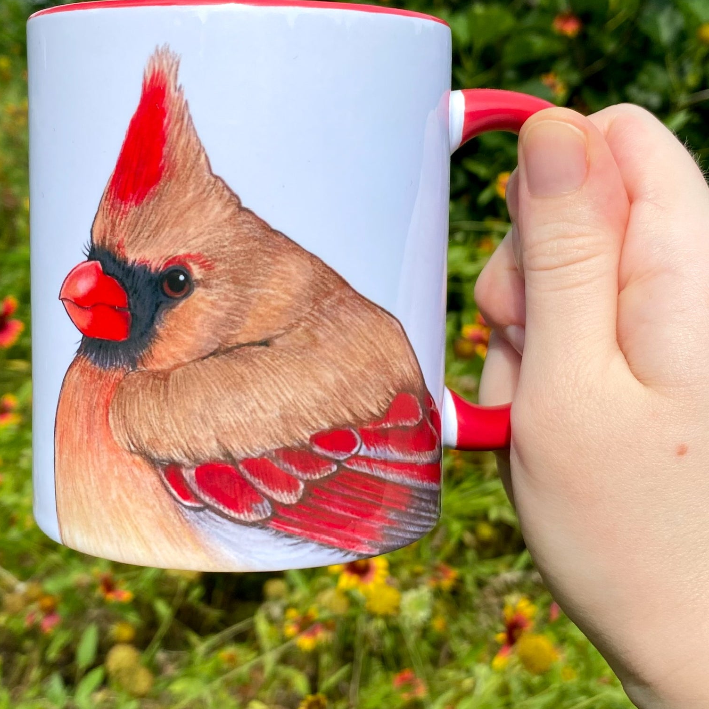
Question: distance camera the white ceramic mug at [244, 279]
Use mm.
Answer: 241 mm

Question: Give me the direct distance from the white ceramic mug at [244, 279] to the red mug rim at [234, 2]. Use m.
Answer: 0.05 m

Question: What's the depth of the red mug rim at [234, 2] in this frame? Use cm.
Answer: 24 cm

